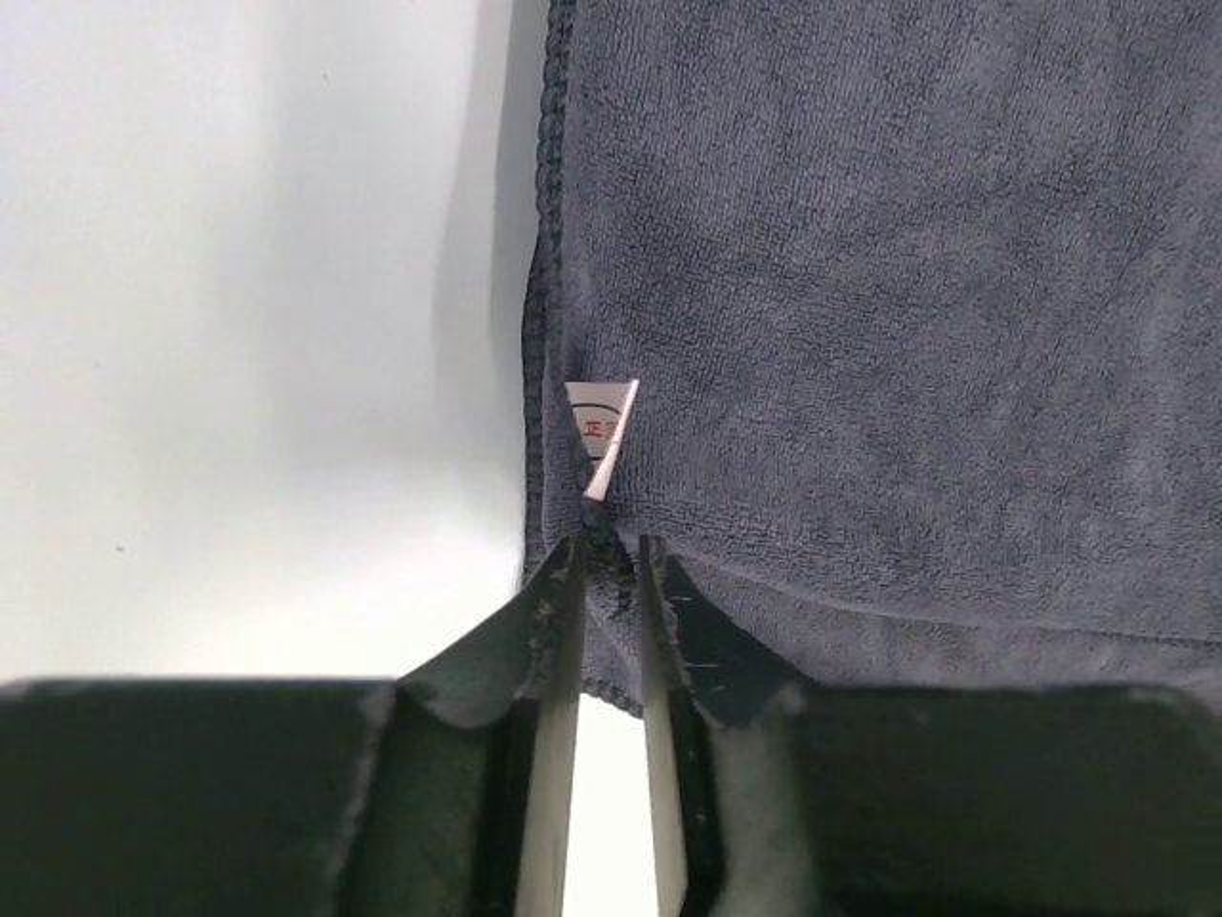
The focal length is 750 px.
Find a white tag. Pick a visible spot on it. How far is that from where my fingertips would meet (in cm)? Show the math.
Where the fingertips would meet: pixel (602, 550), depth ≈ 14.9 cm
White tag: pixel (600, 402), depth ≈ 15.0 cm
Ahead = object depth − fingertip depth = 15.0 − 14.9 = 0.1 cm
Right of the fingertips ≈ 0.0 cm
Down from the fingertips ≈ -3.0 cm
Straight-line distance = √(ahead² + right² + down²) = √(0.1² + 0.0² + (-3.0)²) = 3.0 cm
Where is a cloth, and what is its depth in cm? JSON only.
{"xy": [892, 247], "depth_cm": 14.9}
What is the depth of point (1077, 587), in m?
0.18
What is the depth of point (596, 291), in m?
0.15
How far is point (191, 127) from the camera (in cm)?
13.4
